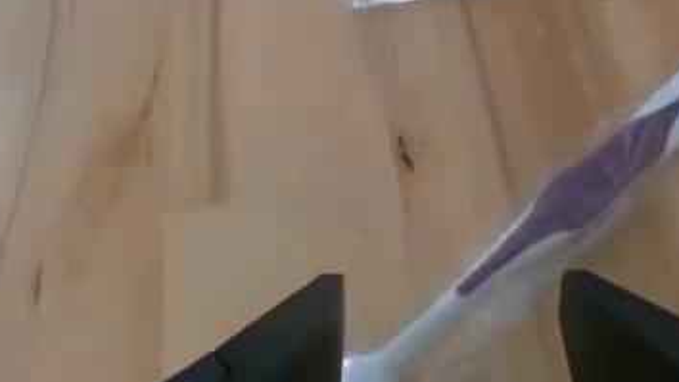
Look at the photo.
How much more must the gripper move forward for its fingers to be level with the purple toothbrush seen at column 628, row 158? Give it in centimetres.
Measured along the approach axis, the fingertips are short of the purple toothbrush seen at column 628, row 158 by 4.0 centimeters.
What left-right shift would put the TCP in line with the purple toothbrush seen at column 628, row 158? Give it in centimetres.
Relative to the jaws, the side-to-side position of the purple toothbrush seen at column 628, row 158 is 4.2 centimeters to the right.
